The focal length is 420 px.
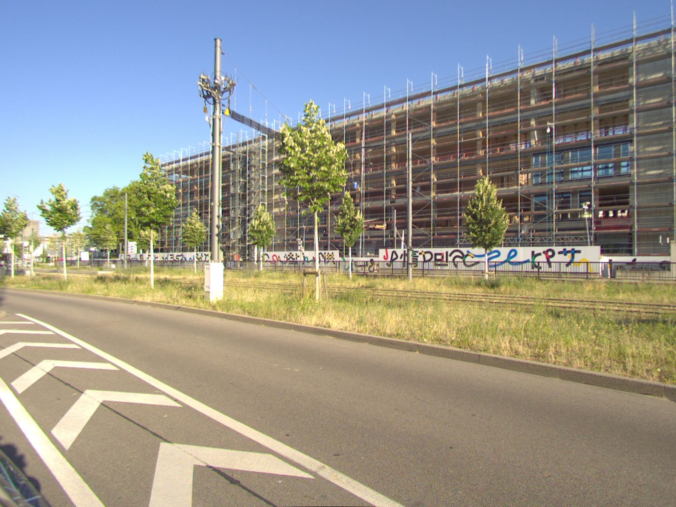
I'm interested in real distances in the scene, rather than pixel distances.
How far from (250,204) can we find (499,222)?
51.3 m

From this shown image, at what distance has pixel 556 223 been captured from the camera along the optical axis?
134 feet

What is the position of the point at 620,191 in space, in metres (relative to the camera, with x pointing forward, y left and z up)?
(40.77, -27.09, 5.80)

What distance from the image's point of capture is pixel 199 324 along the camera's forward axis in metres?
9.56

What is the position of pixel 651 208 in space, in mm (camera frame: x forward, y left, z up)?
(36348, -26759, 3701)

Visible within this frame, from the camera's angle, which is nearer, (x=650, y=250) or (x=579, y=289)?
(x=579, y=289)

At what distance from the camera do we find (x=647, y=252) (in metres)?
36.5

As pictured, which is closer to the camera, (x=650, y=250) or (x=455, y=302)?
(x=455, y=302)

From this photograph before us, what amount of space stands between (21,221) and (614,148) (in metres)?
49.5

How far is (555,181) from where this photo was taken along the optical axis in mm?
40237

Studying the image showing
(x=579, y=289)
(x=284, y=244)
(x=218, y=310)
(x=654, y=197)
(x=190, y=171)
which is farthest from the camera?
(x=190, y=171)

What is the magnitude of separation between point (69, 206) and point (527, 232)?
38.8 metres

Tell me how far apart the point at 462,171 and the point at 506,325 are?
43355 mm

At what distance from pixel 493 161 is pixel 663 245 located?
1664 centimetres

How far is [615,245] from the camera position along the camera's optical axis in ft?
124

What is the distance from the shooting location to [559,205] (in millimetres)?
39158

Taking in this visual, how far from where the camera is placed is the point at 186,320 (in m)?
10.0

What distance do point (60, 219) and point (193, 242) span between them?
60.9 ft

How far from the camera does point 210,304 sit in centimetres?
1257

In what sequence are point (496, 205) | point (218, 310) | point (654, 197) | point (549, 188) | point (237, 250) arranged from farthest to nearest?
1. point (237, 250)
2. point (549, 188)
3. point (654, 197)
4. point (496, 205)
5. point (218, 310)

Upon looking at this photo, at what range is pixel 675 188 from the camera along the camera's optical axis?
116ft

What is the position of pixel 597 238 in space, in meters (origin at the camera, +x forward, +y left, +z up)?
(38.28, -23.34, 1.35)

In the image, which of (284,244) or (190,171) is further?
(190,171)
